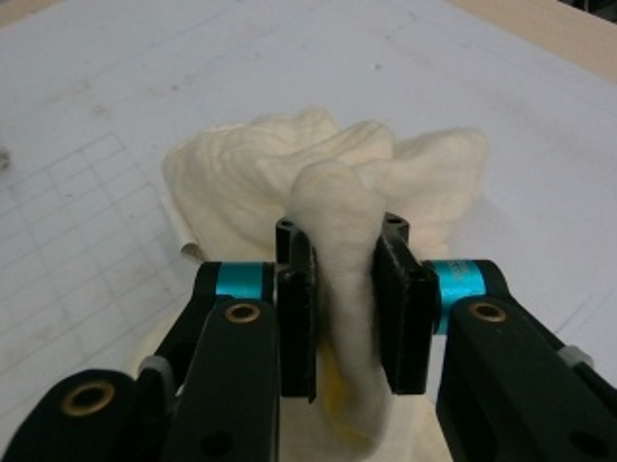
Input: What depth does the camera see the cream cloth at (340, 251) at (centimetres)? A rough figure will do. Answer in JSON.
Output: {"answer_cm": 9}
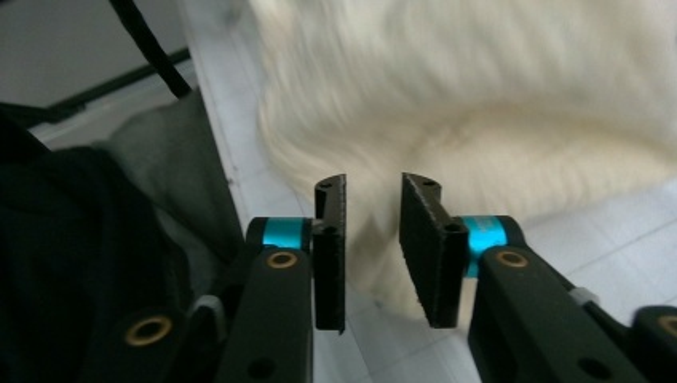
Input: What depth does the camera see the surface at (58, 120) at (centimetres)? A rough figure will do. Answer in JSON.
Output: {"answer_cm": 130}
